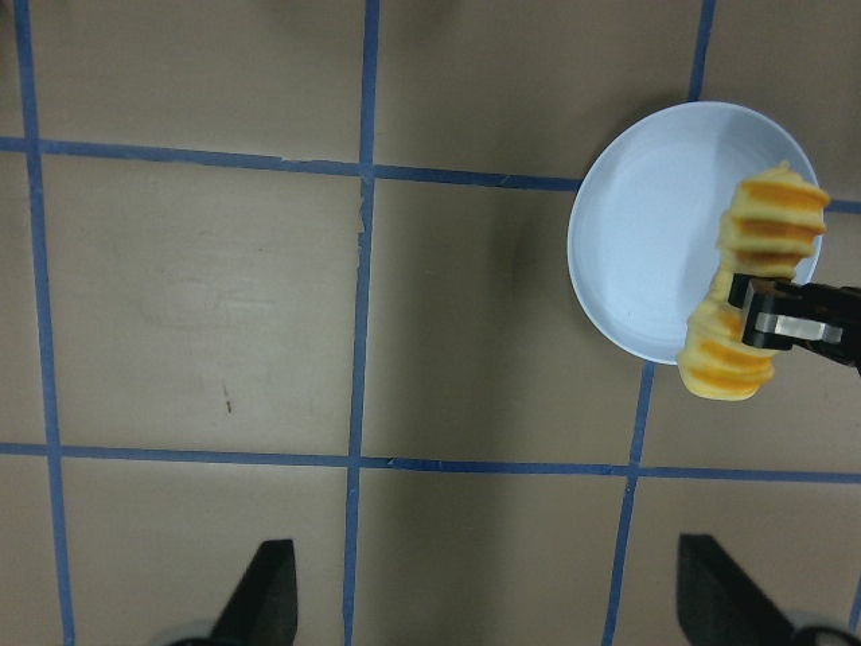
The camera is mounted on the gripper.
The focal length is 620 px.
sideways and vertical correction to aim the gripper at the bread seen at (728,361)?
Right by 15 cm; up by 1 cm.

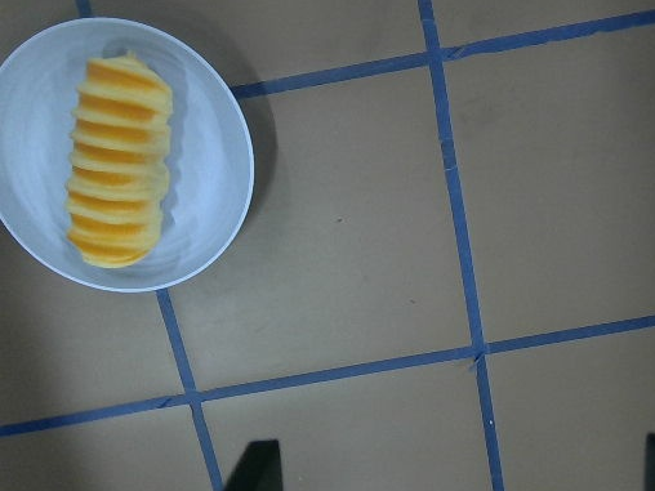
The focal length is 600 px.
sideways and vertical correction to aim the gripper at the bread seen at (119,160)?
Left by 22 cm; up by 8 cm.

